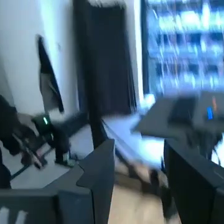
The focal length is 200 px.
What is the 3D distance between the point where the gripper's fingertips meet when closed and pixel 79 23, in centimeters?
60.5

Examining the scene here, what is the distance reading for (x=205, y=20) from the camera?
3336 mm

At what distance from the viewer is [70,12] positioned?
3250 mm

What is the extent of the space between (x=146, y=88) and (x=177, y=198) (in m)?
4.240

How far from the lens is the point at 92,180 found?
6.3 cm

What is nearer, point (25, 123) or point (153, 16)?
point (25, 123)

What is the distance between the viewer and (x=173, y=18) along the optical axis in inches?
139.80

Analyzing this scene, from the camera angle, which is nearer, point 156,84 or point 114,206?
point 114,206

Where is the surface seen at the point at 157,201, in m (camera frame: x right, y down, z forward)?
(0.173, 0.344, 0.758)

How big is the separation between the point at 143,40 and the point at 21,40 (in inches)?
84.98

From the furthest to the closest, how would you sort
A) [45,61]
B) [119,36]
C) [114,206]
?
1. [119,36]
2. [45,61]
3. [114,206]

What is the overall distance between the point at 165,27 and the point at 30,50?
93.29 inches

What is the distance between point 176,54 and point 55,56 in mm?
2180

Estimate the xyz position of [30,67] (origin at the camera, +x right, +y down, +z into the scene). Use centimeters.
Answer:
(-130.8, -71.4, 330.9)

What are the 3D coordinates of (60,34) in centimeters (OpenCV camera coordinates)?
(-79.4, -120.6, 318.5)

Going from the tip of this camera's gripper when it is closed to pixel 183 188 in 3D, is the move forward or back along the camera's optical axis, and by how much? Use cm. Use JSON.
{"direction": "back", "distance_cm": 3.0}

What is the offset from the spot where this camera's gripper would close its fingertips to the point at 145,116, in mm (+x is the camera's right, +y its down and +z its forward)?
(202, 12, 1202)

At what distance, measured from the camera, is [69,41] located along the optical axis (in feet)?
11.009

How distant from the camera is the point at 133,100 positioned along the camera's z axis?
3743 mm

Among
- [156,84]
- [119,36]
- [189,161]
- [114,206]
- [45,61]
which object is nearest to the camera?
[189,161]

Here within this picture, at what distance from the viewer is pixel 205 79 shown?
12.076 feet

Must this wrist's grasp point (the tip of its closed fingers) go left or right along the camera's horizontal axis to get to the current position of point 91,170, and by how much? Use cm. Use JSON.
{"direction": "left", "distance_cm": 2.4}

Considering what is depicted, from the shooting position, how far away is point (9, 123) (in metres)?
0.752

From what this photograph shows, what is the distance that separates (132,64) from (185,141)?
3.084m

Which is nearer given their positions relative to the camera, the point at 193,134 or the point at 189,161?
the point at 189,161

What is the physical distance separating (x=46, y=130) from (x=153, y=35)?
3484 millimetres

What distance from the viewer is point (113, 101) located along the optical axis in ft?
11.614
